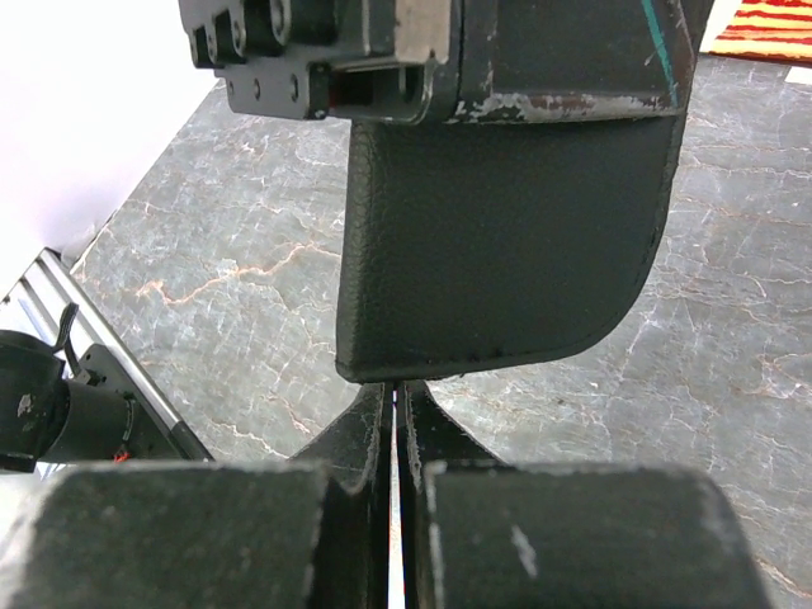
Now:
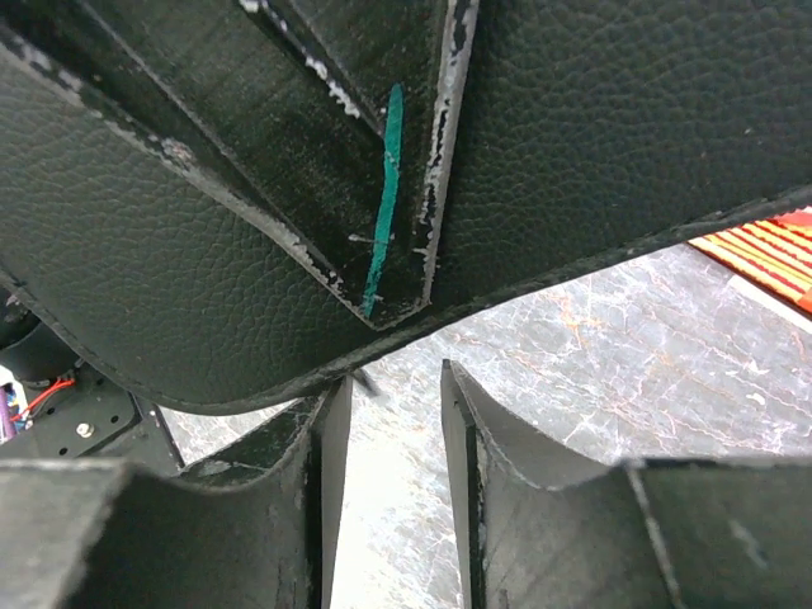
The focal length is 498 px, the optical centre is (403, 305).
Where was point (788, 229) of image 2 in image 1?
out of view
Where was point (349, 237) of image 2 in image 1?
moved
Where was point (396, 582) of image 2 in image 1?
hidden
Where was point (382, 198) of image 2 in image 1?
moved
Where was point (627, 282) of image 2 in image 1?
hidden
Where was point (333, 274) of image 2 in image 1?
moved
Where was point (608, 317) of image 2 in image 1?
hidden
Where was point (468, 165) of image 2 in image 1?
moved
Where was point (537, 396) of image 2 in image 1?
hidden
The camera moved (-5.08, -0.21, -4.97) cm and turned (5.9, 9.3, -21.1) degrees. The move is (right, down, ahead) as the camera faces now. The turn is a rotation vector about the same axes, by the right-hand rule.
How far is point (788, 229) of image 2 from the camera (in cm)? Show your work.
Match in image 1: out of view, so can't triangulate
Estimated depth ≈ 41.5 cm
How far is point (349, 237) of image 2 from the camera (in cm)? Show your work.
Match in image 1: it moved, so can't triangulate
Estimated depth ≈ 9.3 cm
